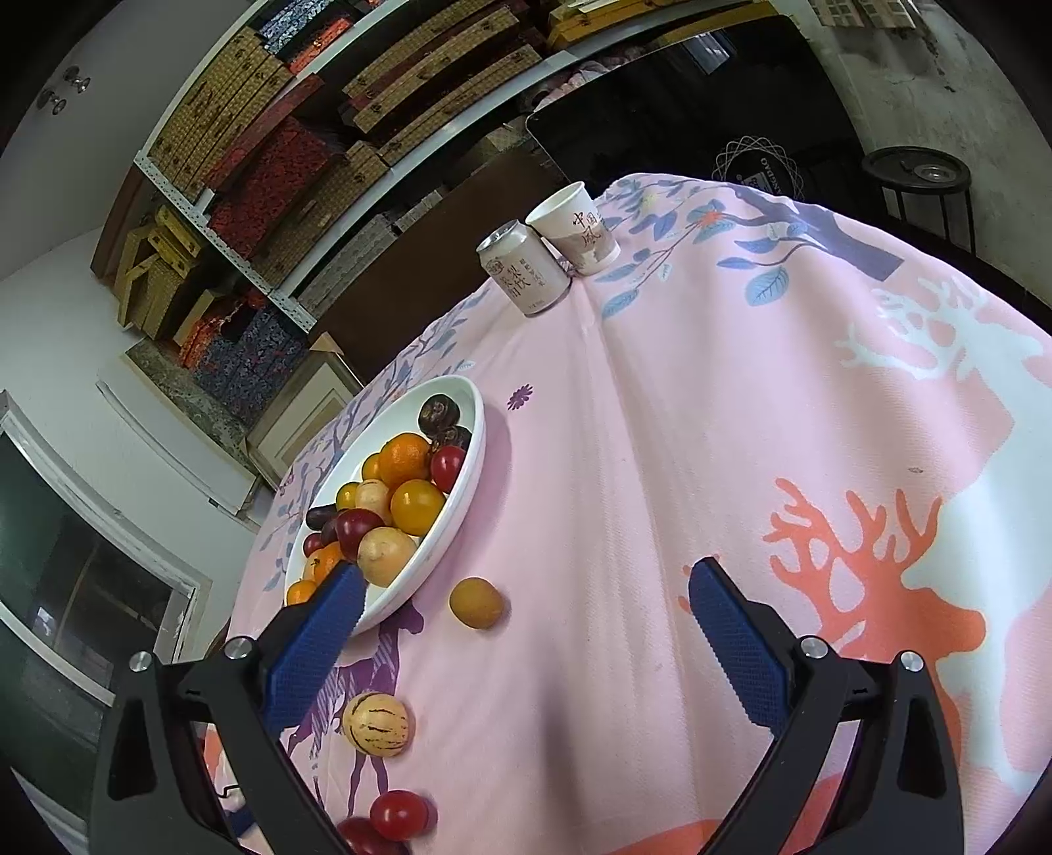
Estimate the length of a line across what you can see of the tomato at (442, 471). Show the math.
Actual size: about 2.8 cm
Endpoints: (437, 485), (453, 446)
Size in pixels = sqrt((453 - 437)^2 + (485 - 446)^2) = 42 px
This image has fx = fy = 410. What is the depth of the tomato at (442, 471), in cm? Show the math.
Distance from the camera = focal length * actual size / size in pixels = 410 * 2.8 / 42 = 27.3 cm
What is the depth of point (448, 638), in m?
0.212
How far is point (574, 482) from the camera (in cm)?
22.6
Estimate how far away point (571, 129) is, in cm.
77.3
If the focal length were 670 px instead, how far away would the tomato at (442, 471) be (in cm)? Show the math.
Distance from the camera = focal length * actual size / size in pixels = 670 * 2.8 / 42 = 44.7 cm
